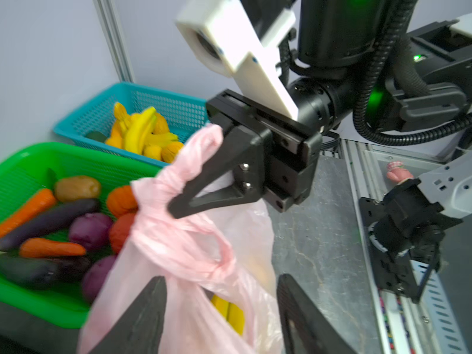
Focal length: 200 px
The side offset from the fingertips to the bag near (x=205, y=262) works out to 0.8 centimetres left.
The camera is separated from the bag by 15.0 centimetres.
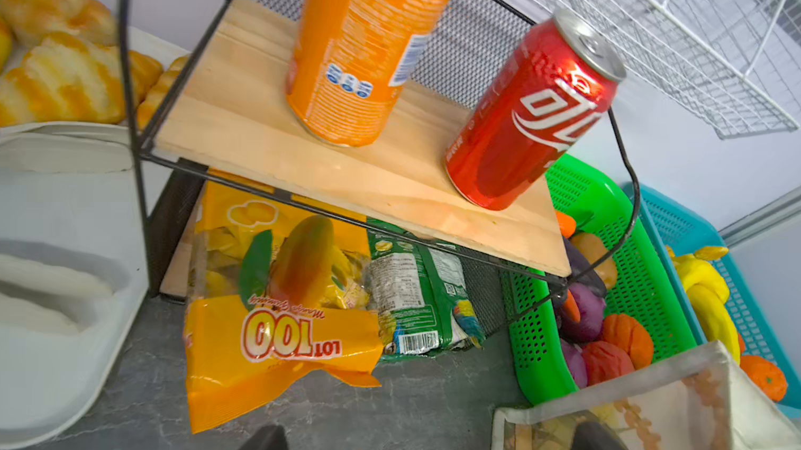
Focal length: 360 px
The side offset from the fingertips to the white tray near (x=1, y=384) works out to 25.9 centimetres left.
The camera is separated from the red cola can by 19.4 centimetres.
